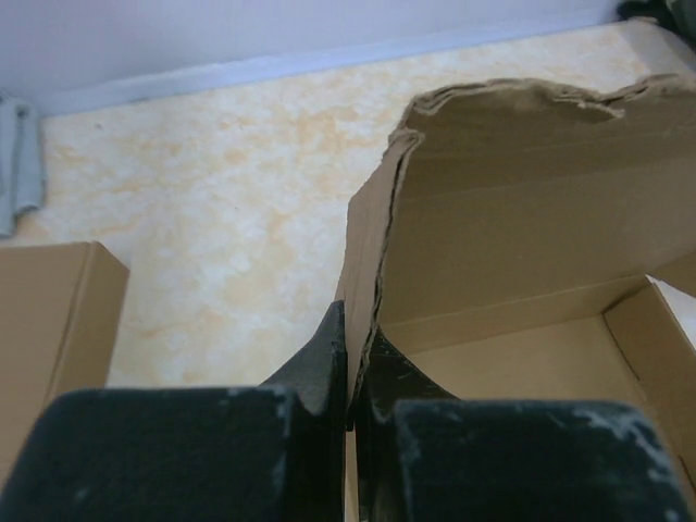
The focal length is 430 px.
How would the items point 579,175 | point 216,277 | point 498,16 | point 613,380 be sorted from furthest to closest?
point 498,16 > point 216,277 > point 613,380 > point 579,175

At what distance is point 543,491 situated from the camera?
0.029 metres

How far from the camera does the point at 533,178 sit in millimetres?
159

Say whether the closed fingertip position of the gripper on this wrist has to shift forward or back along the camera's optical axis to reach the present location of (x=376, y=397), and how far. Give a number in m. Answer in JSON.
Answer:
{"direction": "back", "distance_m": 0.076}

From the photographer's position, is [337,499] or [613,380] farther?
[613,380]

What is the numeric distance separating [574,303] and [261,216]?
11.78 inches

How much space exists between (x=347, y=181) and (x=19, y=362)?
1.066 ft

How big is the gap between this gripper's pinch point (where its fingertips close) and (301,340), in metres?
0.237

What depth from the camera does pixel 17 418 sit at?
29.9cm

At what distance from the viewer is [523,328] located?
35.9cm

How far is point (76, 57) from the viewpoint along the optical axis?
49.9 centimetres

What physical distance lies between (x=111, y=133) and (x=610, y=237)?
1.736 feet

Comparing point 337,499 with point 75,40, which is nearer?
point 337,499

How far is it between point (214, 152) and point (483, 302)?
1.150ft

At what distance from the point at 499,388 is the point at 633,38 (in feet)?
1.602

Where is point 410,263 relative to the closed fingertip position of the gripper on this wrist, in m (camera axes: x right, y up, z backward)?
(0.026, 0.018, -0.053)

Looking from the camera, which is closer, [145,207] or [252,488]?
[252,488]

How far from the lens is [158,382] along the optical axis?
36.6cm

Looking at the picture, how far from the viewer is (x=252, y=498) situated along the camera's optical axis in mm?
29

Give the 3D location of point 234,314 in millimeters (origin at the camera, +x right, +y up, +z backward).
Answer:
(-110, -49, -391)

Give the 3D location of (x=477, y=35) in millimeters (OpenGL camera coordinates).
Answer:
(162, 294, -547)

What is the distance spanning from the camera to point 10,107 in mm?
486

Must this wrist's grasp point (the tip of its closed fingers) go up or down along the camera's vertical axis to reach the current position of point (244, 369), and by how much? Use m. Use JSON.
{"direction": "down", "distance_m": 0.074}

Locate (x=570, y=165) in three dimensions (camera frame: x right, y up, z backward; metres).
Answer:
(0.080, 0.036, -0.156)

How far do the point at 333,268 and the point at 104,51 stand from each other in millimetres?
389

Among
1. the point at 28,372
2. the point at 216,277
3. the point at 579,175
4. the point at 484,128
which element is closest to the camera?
the point at 484,128

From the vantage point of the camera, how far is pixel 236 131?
1.621 ft
